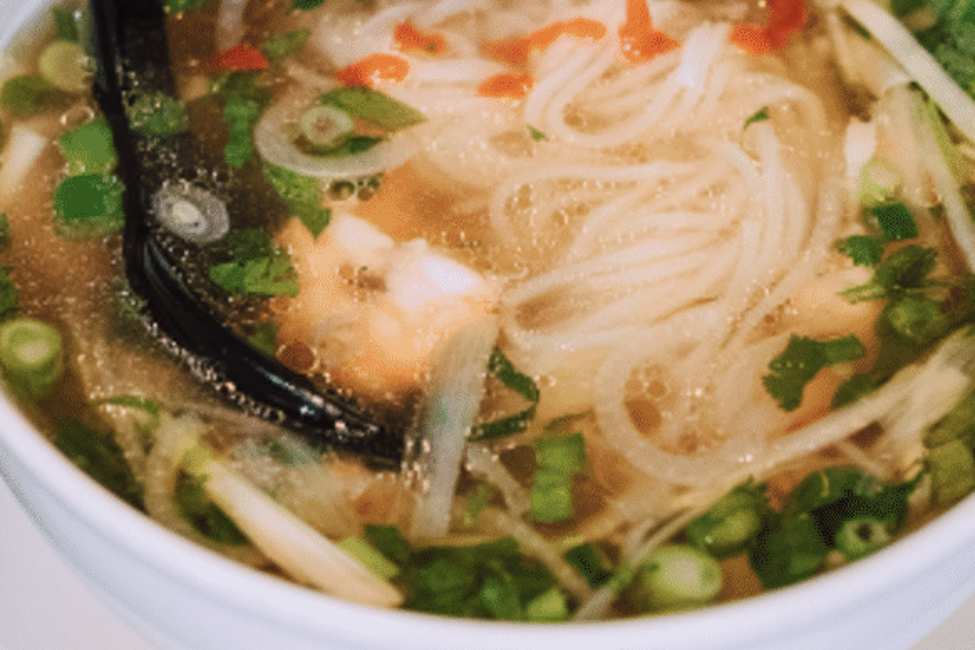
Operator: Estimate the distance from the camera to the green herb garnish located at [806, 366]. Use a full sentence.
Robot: The z-distance from the camera to the green herb garnish located at [806, 366] is 42.6 cm.
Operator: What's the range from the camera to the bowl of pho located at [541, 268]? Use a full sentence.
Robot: The camera is separated from the bowl of pho located at [541, 268] by 44.0 cm.
